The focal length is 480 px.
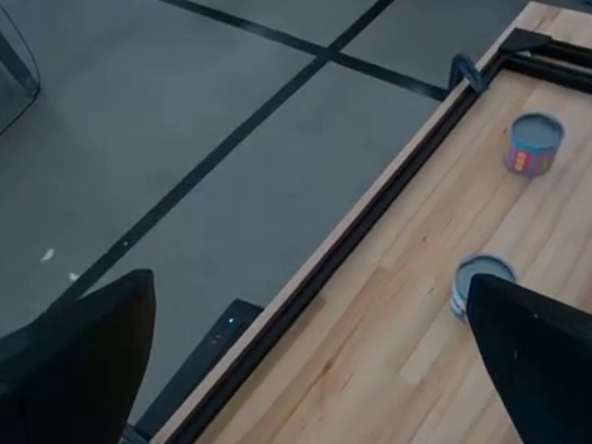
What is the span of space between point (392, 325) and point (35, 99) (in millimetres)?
2542

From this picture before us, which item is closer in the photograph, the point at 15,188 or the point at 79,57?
the point at 15,188

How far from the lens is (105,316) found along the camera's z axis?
3.11 inches

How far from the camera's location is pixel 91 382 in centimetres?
7.5

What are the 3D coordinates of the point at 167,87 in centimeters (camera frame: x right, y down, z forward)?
(-63.5, -66.7, 235.4)

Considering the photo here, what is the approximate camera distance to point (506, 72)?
78.9 centimetres

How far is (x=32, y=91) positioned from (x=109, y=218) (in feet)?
3.689

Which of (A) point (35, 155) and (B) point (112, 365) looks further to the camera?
(A) point (35, 155)

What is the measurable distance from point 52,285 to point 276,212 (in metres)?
0.878

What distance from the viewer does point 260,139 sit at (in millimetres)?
2037

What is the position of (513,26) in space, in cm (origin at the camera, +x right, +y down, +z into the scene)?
(37.9, -34.2, 84.6)

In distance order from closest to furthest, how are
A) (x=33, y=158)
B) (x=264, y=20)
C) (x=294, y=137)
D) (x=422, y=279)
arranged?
(x=422, y=279) < (x=294, y=137) < (x=33, y=158) < (x=264, y=20)

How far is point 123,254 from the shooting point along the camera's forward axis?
180.2 cm

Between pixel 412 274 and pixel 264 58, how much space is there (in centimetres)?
197.4

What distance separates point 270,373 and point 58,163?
1.958 meters

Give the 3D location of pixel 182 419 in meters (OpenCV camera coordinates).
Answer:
(-0.127, 0.221, 0.536)

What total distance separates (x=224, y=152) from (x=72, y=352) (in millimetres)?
2001

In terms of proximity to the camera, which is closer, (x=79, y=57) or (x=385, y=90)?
(x=385, y=90)

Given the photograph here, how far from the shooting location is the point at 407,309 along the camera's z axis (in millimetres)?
585

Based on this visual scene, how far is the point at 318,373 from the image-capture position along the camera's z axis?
558 mm

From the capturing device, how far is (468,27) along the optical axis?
2.237 meters

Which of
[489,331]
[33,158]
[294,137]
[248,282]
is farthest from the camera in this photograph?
[33,158]

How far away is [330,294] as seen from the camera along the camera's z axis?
61.2 centimetres
